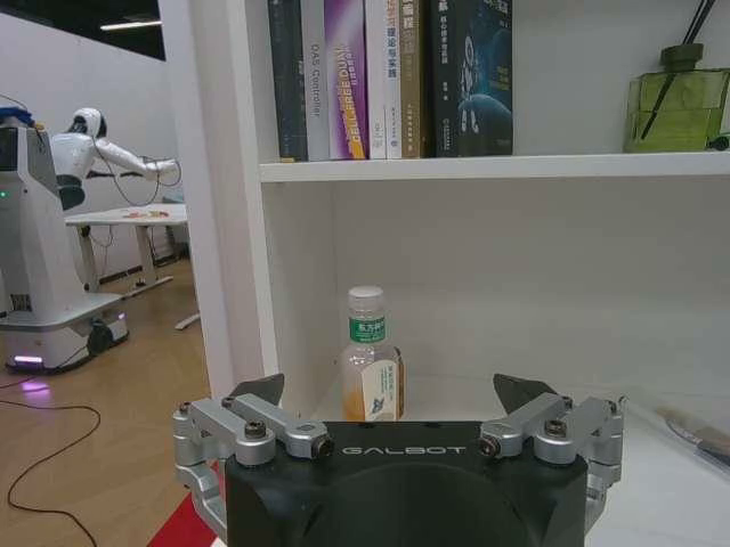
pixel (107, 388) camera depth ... 228 cm
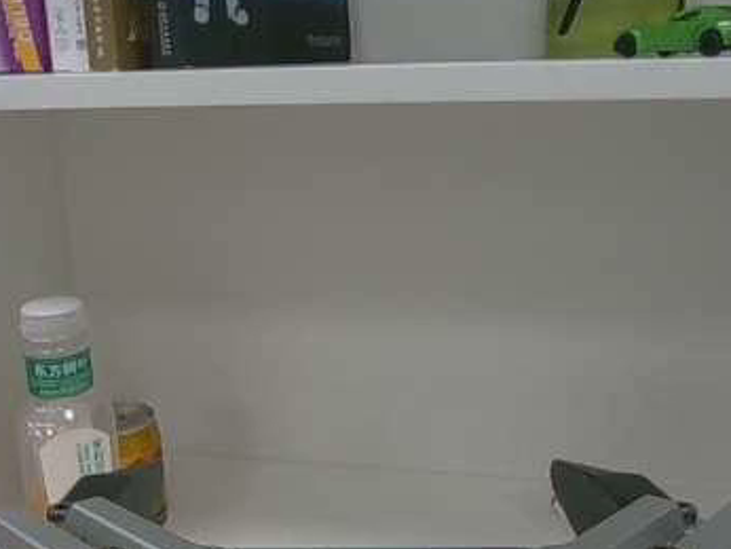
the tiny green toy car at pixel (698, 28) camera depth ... 41 cm
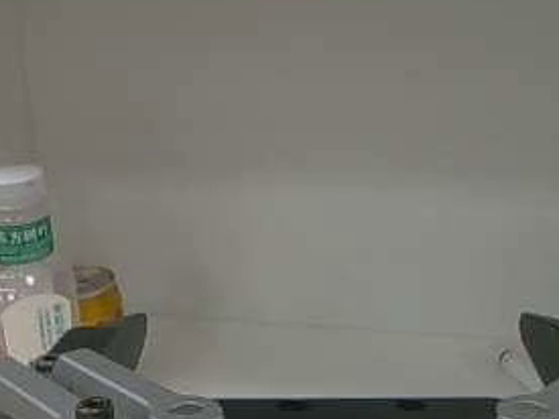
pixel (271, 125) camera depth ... 68 cm
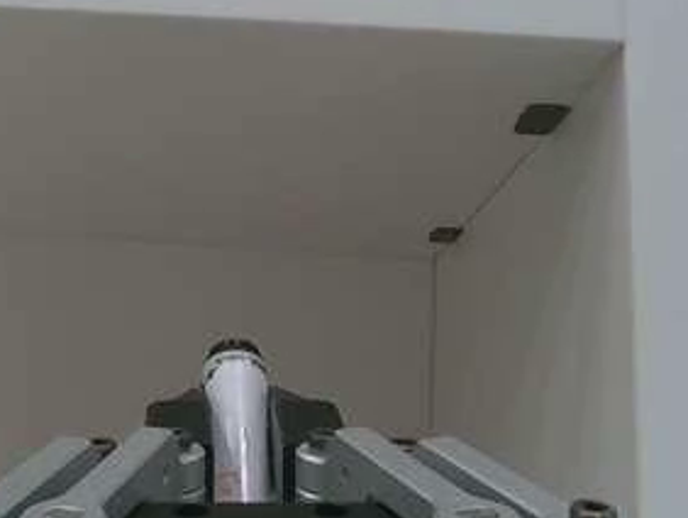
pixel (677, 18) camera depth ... 23 cm
